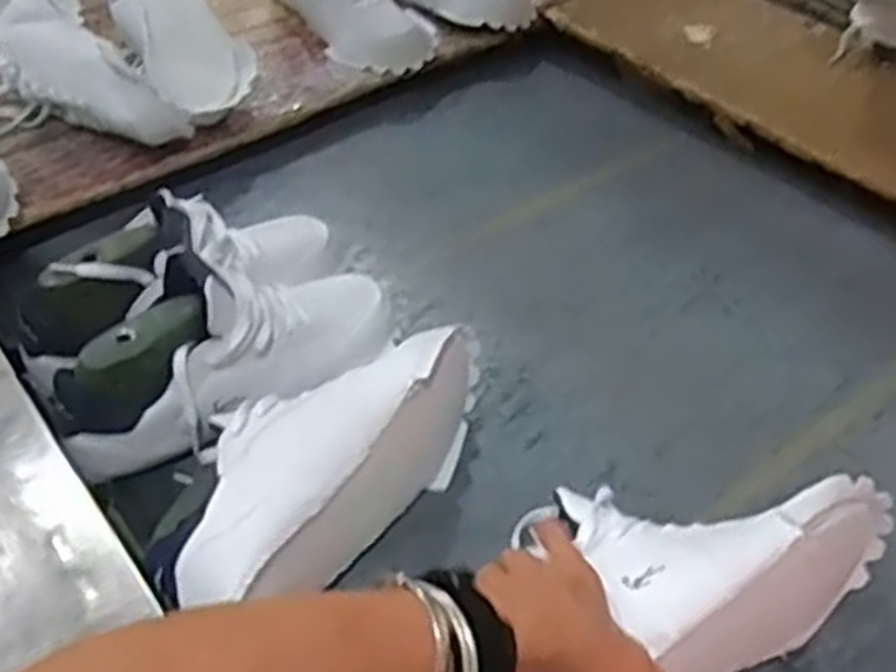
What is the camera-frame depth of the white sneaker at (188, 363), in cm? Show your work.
Edges: (63, 444), (379, 284)
Actual span across the view ≈ 26.4 cm
Span in the image = √((379 - 63)² + (444 - 284)²) = 354 px
Focal length ≈ 970 px
Depth = focal length × actual span / span in the image = 970 × 26.4 / 354 = 72.3 cm
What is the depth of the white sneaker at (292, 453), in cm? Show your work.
Edges: (148, 559), (466, 425)
Actual span across the view ≈ 23.4 cm
Span in the image = √((466 - 148)² + (559 - 425)²) = 345 px
Depth = focal length × actual span / span in the image = 970 × 23.4 / 345 = 65.8 cm
